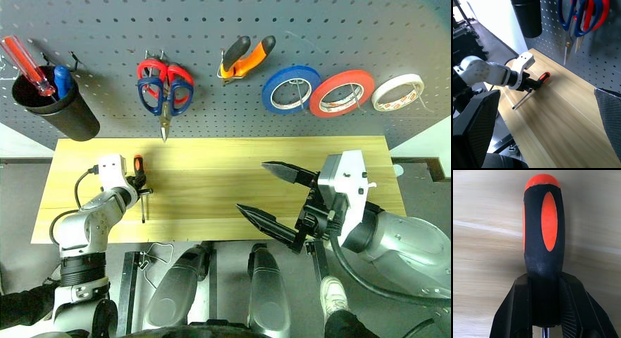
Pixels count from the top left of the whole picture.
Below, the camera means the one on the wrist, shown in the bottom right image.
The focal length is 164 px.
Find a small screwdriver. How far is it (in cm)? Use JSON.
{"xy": [544, 226], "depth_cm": 8.6}
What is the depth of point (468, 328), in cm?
10.7
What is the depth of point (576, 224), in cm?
11.6
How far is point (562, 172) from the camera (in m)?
0.12
